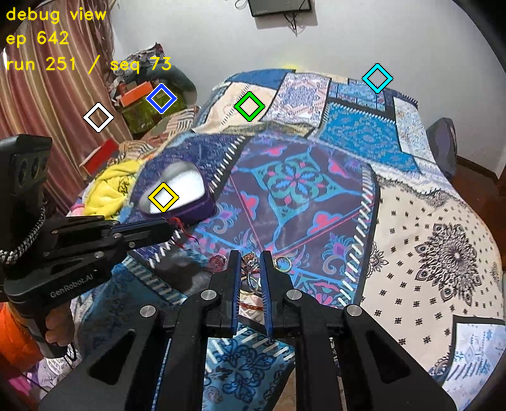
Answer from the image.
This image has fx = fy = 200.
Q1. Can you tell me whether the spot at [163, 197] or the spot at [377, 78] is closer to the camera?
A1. The spot at [163, 197], I think.

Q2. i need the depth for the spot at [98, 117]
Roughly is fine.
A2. Around 1230 millimeters.

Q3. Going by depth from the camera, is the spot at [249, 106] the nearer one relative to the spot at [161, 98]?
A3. yes

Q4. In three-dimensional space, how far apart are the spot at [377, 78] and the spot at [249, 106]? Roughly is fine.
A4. Around 1039 millimeters.

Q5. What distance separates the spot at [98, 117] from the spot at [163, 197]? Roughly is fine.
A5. The distance is about 1768 millimeters.

